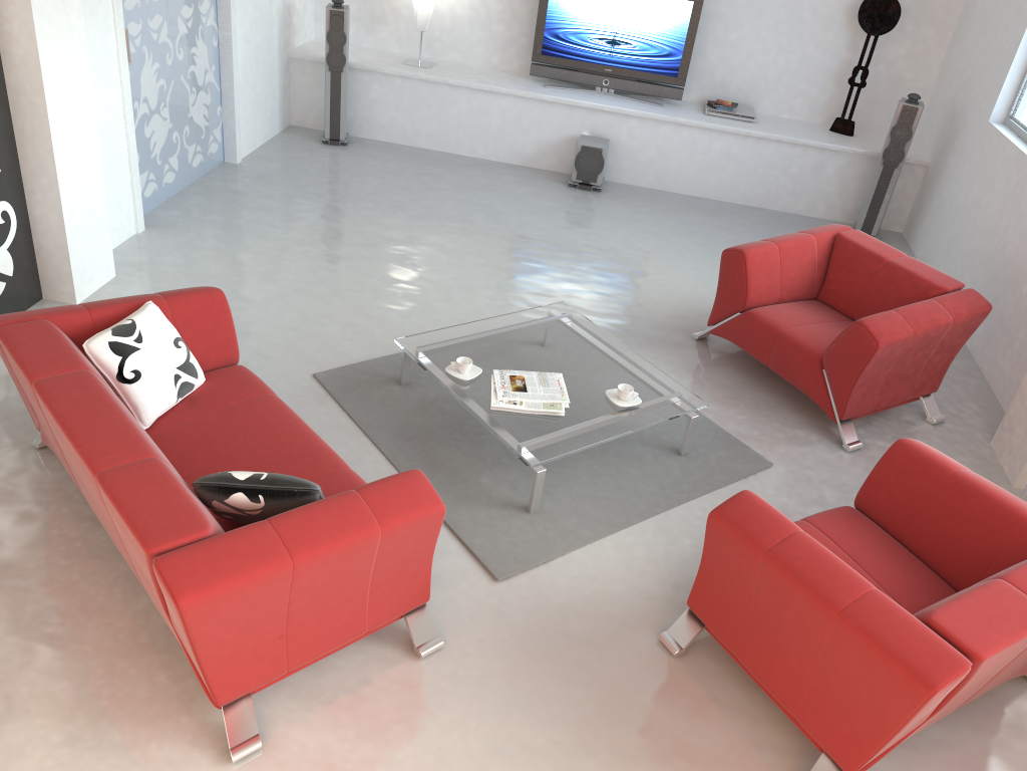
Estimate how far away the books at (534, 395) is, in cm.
419.5
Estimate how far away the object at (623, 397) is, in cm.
424.4
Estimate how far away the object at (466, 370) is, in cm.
426.7
